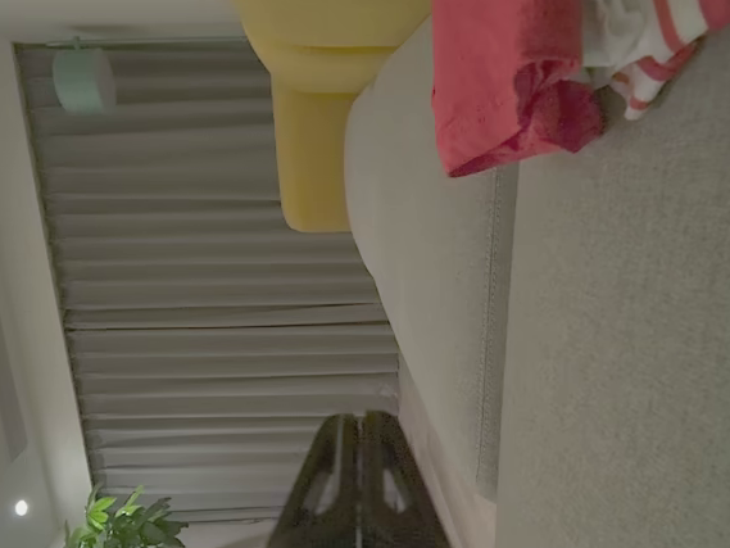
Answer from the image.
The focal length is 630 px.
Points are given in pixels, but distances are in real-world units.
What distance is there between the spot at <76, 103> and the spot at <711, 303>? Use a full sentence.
distance from the spot at <76, 103> to the spot at <711, 303> is roughly 10.8 feet
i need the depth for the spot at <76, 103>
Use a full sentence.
Measured from the camera, the spot at <76, 103> is 10.0 feet away.
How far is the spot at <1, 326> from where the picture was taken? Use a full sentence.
From the viewpoint of this photo, the spot at <1, 326> is 11.8 feet away.
